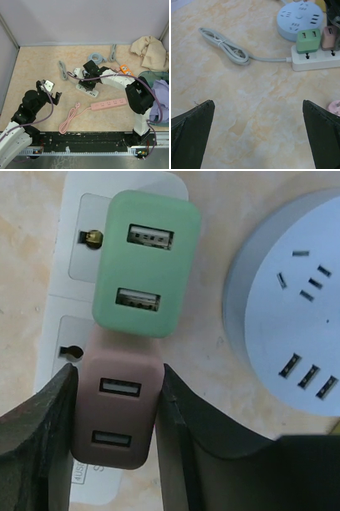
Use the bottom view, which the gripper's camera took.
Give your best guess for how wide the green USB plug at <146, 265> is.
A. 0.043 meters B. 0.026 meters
B
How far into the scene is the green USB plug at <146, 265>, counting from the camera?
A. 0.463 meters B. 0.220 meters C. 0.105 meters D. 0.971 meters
C
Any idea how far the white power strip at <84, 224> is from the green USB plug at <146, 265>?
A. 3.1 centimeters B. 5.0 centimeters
B
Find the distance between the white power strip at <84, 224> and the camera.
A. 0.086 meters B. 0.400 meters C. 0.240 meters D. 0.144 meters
D
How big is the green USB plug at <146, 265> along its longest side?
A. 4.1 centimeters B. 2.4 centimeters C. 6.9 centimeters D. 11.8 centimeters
A
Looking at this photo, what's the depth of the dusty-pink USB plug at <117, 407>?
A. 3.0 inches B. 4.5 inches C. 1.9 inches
B
